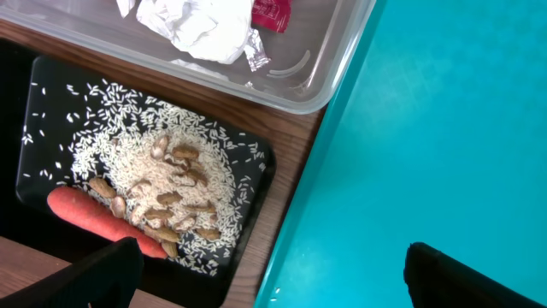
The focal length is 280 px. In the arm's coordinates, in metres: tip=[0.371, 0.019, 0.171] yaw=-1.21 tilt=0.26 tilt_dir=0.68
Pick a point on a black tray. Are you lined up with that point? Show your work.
Black tray: at (192, 289)
Spot straight below the gripper: (289, 152)
Error right in the image ~ -0.099 m
Error up in the image ~ -0.149 m
Image right, in the arm's axes = (cos(yaw), sin(yaw)) = (cos(-1.21), sin(-1.21)) = (0.353, -0.936)
Image up, in the arm's axes = (-sin(yaw), cos(yaw)) = (0.936, 0.353)
Move = error right * image right + error up * image up = -0.099 * (0.353, -0.936) + (-0.149) * (0.936, 0.353) = (-0.174, 0.040) m
New position = tip + move = (0.371, 0.019) + (-0.174, 0.040) = (0.197, 0.059) m
Distance to move = sqrt((-0.174)**2 + 0.040**2) = 0.179 m
Lined up (within 0.02 m)? 0.179 >= 0.02, so no
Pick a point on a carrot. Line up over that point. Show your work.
Carrot: at (73, 205)
Spot straight below the gripper: (289, 152)
Error right in the image ~ -0.216 m
Error up in the image ~ -0.057 m
Image right, in the arm's axes = (cos(yaw), sin(yaw)) = (cos(-1.21), sin(-1.21)) = (0.353, -0.936)
Image up, in the arm's axes = (-sin(yaw), cos(yaw)) = (0.936, 0.353)
Move = error right * image right + error up * image up = -0.216 * (0.353, -0.936) + (-0.057) * (0.936, 0.353) = (-0.130, 0.182) m
New position = tip + move = (0.371, 0.019) + (-0.130, 0.182) = (0.241, 0.201) m
Distance to move = sqrt((-0.130)**2 + 0.182**2) = 0.224 m
Lined up to begin with (within 0.02 m)? 0.224 >= 0.02, so no
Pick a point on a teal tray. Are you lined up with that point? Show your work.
Teal tray: at (426, 170)
Spot straight below the gripper: (289, 152)
Error right in the image ~ 0.129 m
Error up in the image ~ -0.013 m
Image right, in the arm's axes = (cos(yaw), sin(yaw)) = (cos(-1.21), sin(-1.21)) = (0.353, -0.936)
Image up, in the arm's axes = (-sin(yaw), cos(yaw)) = (0.936, 0.353)
Move = error right * image right + error up * image up = 0.129 * (0.353, -0.936) + (-0.013) * (0.936, 0.353) = (0.033, -0.125) m
New position = tip + move = (0.371, 0.019) + (0.033, -0.125) = (0.404, -0.106) m
Distance to move = sqrt(0.033**2 + (-0.125)**2) = 0.129 m
Lined up (within 0.02 m)? 0.129 >= 0.02, so no
